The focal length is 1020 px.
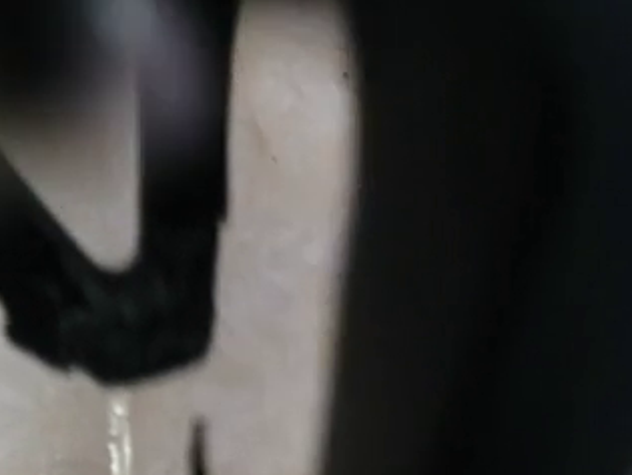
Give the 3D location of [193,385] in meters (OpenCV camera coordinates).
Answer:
(-0.039, 0.048, 0.325)

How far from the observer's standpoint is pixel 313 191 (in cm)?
38.5

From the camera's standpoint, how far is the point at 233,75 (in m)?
0.380

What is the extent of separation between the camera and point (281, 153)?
381 mm

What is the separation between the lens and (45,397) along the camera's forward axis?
0.964ft

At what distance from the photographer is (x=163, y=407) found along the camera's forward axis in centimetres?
31.6

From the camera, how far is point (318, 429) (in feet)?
1.145

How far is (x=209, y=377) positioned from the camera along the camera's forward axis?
0.330m

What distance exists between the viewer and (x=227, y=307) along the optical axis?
343 mm

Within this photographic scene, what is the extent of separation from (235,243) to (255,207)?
0.018 m

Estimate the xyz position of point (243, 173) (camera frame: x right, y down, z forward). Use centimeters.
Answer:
(-2.6, -2.3, 36.7)

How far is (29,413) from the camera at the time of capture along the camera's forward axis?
0.948 ft

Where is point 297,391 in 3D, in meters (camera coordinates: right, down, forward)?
(-0.006, 0.053, 0.350)
